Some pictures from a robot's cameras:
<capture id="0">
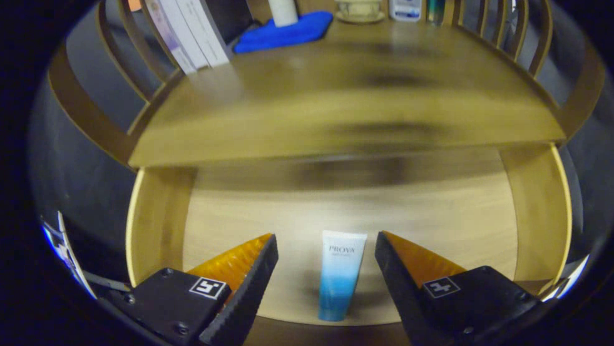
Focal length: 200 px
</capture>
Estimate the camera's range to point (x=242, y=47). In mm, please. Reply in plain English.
Seen from the camera, point (x=242, y=47) lies at a depth of 231 mm.

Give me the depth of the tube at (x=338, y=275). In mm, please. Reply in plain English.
The tube at (x=338, y=275) lies at roughly 186 mm from the camera.

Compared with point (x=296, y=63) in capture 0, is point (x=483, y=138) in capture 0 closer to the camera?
Yes

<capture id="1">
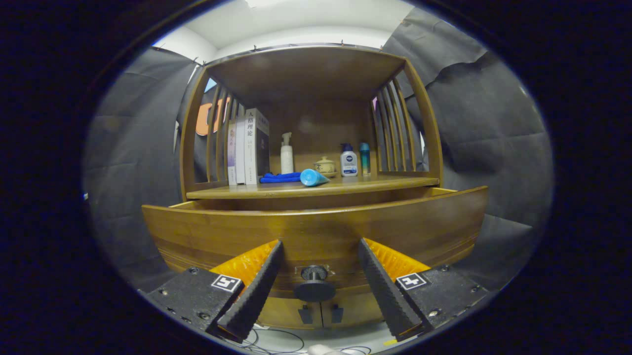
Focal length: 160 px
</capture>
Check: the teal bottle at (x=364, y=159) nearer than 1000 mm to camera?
Yes

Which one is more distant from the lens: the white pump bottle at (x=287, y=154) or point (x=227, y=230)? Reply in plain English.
Checking the white pump bottle at (x=287, y=154) against point (x=227, y=230), the farther from the camera turns out to be the white pump bottle at (x=287, y=154).

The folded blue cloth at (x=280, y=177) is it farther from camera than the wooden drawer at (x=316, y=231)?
Yes

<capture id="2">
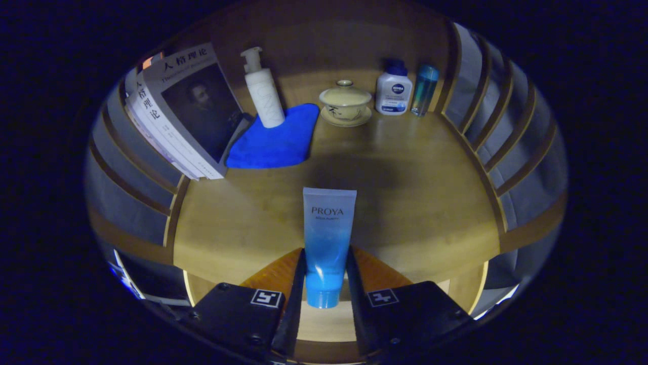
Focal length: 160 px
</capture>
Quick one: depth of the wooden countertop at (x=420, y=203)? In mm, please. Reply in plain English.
The camera is separated from the wooden countertop at (x=420, y=203) by 170 mm.

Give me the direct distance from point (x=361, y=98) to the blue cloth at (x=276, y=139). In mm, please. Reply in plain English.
Point (x=361, y=98) and the blue cloth at (x=276, y=139) sit about 143 mm from each other.

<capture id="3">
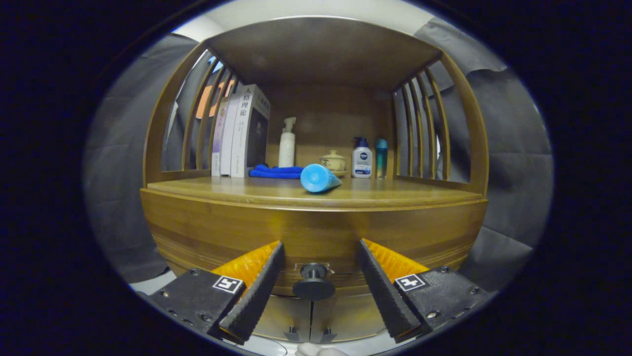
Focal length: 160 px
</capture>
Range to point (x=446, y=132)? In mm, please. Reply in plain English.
The distance between the lens and point (x=446, y=132) is 236 mm.

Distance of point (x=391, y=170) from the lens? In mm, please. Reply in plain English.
Seen from the camera, point (x=391, y=170) lies at a depth of 531 mm.

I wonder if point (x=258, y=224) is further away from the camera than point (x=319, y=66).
No

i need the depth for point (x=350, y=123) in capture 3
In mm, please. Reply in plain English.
Looking through the camera, point (x=350, y=123) in capture 3 is about 565 mm away.

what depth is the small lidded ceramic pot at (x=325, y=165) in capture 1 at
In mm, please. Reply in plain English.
In camera coordinates, the small lidded ceramic pot at (x=325, y=165) in capture 1 has a depth of 517 mm.

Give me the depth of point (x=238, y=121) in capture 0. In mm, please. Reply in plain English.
The camera is separated from point (x=238, y=121) in capture 0 by 161 mm.

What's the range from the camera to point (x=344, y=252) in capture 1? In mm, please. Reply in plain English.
From where the picture was taken, point (x=344, y=252) in capture 1 is about 149 mm away.

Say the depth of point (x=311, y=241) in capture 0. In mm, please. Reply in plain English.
The distance between the camera and point (x=311, y=241) in capture 0 comes out to 209 mm.

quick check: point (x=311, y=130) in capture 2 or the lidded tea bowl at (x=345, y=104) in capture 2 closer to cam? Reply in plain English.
Looking at point (x=311, y=130) in capture 2 and the lidded tea bowl at (x=345, y=104) in capture 2, the camera sits closer to the lidded tea bowl at (x=345, y=104) in capture 2.

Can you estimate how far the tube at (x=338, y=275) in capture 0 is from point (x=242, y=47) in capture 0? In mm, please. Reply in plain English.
The distance of point (x=242, y=47) in capture 0 from the tube at (x=338, y=275) in capture 0 is about 362 mm.

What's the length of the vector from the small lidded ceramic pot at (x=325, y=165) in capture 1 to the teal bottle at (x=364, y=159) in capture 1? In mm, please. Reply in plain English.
The real-world distance between the small lidded ceramic pot at (x=325, y=165) in capture 1 and the teal bottle at (x=364, y=159) in capture 1 is approximately 168 mm.

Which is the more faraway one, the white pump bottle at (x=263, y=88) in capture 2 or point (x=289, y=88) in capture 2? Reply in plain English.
Looking at the white pump bottle at (x=263, y=88) in capture 2 and point (x=289, y=88) in capture 2, the one further back is point (x=289, y=88) in capture 2.

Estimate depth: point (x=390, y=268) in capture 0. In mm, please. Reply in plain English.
Point (x=390, y=268) in capture 0 is at a depth of 106 mm.

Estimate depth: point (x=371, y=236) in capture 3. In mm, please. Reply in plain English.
The distance from the camera to point (x=371, y=236) in capture 3 is 147 mm.

